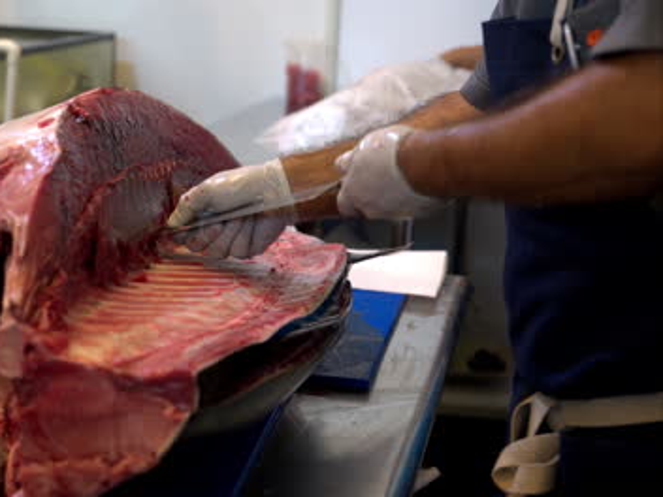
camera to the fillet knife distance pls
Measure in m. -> 1.52
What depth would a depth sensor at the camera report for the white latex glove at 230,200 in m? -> 1.52
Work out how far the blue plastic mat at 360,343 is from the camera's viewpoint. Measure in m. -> 1.74
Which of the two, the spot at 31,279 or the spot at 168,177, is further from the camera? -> spot at 168,177
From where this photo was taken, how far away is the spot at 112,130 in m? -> 1.48
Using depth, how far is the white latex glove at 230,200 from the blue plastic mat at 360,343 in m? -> 0.32
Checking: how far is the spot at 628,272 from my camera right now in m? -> 1.41
